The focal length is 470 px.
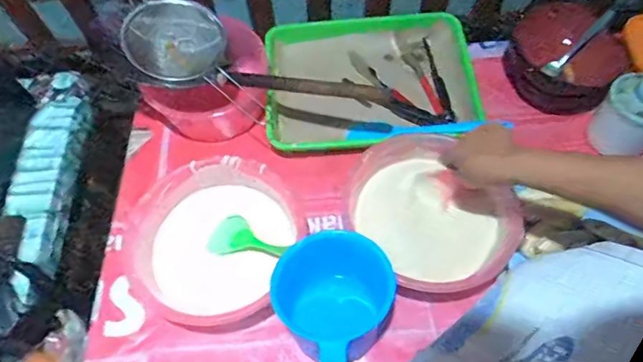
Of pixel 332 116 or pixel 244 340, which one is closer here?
pixel 244 340

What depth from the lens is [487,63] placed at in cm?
81.9

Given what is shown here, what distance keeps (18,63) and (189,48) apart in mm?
970

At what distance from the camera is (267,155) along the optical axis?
84.3 cm

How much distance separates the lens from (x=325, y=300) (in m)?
0.544

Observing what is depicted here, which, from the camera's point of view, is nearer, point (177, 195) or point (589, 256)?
point (589, 256)

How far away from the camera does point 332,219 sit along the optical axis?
73.2 centimetres

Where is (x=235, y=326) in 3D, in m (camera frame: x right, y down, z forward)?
(-0.117, 0.199, 0.648)

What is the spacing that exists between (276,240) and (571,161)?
0.417m

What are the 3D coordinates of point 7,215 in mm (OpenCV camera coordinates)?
(-485, 53, 743)

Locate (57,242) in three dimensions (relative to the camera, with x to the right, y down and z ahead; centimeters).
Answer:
(-42.3, 9.9, 77.0)

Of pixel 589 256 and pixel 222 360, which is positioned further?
pixel 222 360

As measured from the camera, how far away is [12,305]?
2.244 feet

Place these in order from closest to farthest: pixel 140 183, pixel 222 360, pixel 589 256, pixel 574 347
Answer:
pixel 574 347
pixel 589 256
pixel 222 360
pixel 140 183

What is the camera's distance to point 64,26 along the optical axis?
134.5cm

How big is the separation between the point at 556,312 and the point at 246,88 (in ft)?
1.815

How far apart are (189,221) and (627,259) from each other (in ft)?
1.824

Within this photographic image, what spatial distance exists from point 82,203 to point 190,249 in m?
0.285

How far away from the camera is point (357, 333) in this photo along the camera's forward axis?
1.703ft

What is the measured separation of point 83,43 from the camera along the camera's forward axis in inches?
54.57

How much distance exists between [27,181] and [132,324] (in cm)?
32.1

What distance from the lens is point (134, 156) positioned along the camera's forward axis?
0.802 m

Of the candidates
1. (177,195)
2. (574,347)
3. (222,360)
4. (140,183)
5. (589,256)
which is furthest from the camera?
(140,183)
